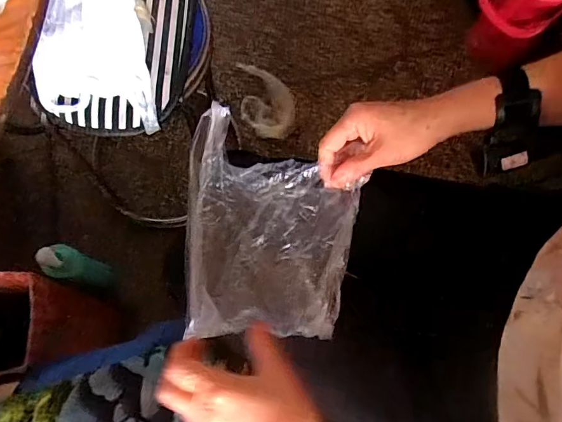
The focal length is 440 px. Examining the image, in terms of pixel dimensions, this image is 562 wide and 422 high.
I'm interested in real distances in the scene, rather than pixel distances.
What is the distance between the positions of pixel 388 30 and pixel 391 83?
172 millimetres

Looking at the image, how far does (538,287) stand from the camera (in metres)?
0.382

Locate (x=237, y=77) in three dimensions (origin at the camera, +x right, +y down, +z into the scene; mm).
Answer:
(-112, -344, 1129)

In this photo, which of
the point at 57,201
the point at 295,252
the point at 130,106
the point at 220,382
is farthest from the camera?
the point at 57,201

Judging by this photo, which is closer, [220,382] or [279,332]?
[220,382]

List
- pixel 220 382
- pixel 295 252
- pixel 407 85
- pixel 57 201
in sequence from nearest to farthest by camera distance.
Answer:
pixel 220 382, pixel 295 252, pixel 57 201, pixel 407 85

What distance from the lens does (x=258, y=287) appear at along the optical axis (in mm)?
449

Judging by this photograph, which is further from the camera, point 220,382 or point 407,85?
point 407,85

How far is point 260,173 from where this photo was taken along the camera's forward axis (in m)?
0.484

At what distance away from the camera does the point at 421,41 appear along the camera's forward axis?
1209 mm

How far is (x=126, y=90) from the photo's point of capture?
588 millimetres

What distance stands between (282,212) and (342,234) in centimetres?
6.5

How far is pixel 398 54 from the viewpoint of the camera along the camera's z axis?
1190 mm

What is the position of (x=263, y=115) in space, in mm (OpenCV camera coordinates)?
(-44, -239, 1098)

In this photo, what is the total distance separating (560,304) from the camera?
1.176 feet

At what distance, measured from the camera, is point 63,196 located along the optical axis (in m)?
1.027

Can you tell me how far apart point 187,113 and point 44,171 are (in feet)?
1.197

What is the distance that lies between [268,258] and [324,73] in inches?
32.61

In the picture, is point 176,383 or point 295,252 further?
point 295,252

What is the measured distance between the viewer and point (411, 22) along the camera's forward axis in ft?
4.048

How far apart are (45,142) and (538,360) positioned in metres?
1.013

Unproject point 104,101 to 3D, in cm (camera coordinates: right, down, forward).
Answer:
(-24.1, -15.0, 58.8)

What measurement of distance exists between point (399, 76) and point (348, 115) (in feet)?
2.604
